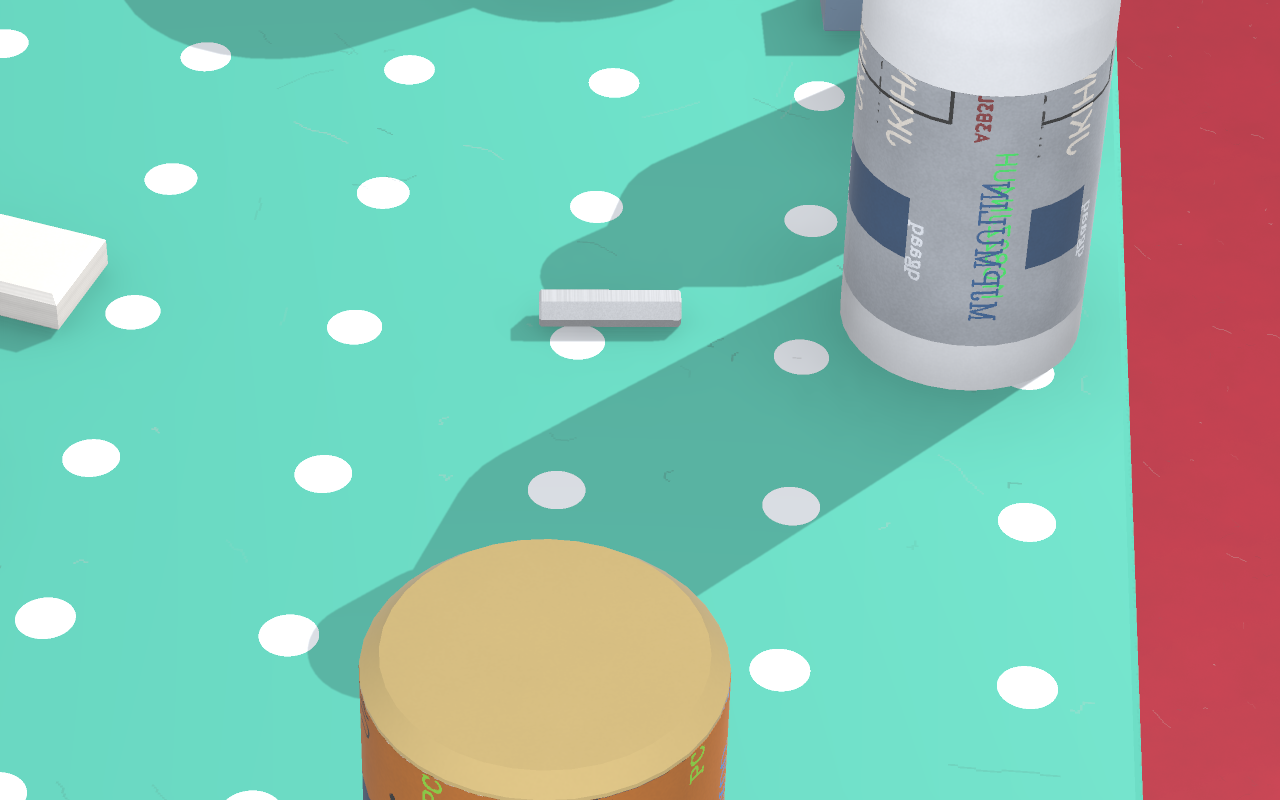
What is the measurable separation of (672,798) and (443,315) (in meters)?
0.291

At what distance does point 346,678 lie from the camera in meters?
0.901

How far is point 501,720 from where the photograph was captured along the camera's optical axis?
0.736 meters

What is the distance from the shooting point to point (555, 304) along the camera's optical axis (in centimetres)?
99.9

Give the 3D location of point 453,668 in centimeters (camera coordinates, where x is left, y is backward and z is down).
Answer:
(3.7, -74.7, 5.3)

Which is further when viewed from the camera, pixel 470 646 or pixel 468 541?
pixel 468 541

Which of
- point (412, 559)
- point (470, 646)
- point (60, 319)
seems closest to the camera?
point (470, 646)

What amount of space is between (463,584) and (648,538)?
0.180 metres

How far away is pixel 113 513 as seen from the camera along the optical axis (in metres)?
0.944

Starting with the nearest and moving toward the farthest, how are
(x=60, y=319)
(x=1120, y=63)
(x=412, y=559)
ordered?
(x=412, y=559) → (x=60, y=319) → (x=1120, y=63)

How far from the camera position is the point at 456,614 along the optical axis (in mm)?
759

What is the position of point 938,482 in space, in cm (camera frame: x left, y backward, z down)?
(-7.6, -96.0, 2.1)

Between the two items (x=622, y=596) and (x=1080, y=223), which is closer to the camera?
(x=622, y=596)

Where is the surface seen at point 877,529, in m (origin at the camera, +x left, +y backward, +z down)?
(-0.059, -0.946, 0.032)

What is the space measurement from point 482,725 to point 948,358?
11.02 inches

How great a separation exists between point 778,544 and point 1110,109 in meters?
0.213

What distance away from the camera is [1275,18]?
2.749m

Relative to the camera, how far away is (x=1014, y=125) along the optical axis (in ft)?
3.063

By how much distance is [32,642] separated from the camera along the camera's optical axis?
0.908m

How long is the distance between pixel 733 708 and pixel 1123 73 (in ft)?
6.066

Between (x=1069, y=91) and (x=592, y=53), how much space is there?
20.7cm

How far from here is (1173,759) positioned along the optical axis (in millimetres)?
2171

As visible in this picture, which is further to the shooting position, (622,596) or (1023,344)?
(1023,344)
